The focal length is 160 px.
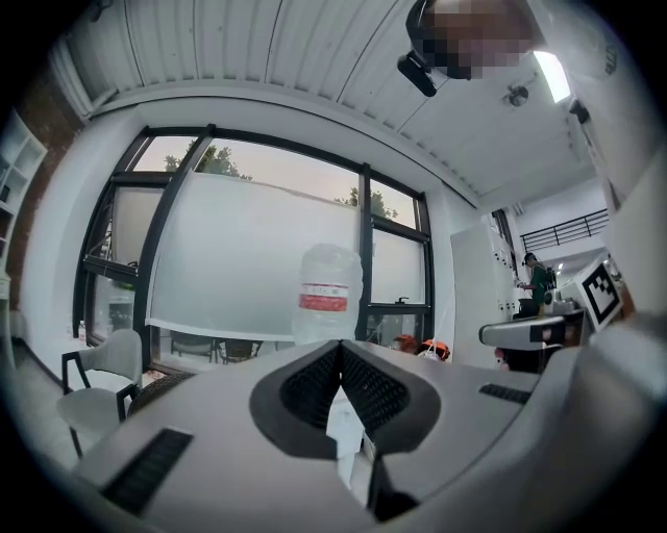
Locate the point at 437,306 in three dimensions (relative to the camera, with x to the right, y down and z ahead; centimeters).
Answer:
(107.6, 44.3, 150.7)

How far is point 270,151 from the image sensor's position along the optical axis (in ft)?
4.231

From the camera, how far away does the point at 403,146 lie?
135.1cm

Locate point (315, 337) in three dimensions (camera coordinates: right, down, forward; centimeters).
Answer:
(-8.1, 26.3, 53.8)

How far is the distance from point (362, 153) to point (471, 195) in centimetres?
189.2

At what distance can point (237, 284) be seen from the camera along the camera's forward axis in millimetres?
1007

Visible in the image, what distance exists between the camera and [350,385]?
87 mm

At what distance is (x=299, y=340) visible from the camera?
54.7 cm

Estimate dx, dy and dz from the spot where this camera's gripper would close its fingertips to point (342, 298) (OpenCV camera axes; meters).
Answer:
(0.010, 0.070, 0.477)

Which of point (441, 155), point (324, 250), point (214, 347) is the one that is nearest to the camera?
point (324, 250)

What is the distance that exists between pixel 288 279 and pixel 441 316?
5.070 ft

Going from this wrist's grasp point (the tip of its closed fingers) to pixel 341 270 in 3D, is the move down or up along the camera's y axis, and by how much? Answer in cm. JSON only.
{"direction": "up", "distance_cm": 3.6}

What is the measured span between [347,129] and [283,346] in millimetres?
1986

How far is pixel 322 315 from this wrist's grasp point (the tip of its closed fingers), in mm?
467

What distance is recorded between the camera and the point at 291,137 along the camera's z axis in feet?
4.233

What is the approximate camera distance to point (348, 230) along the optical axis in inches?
55.56

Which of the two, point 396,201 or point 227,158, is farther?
point 396,201

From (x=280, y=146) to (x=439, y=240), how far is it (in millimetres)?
1978

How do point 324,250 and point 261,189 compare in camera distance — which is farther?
point 261,189

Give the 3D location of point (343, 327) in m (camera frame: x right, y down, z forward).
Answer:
(0.023, 0.239, 0.581)

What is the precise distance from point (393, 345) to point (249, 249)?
1564mm

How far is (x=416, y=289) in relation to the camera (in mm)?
1593

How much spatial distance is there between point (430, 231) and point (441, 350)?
4.382 ft

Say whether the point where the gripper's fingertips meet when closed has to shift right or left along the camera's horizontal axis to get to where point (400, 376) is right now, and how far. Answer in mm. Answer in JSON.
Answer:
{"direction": "right", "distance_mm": 20}

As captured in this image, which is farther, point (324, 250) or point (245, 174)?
point (245, 174)

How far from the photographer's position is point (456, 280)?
1356mm

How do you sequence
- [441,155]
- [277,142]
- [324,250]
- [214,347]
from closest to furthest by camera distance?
[324,250]
[214,347]
[277,142]
[441,155]
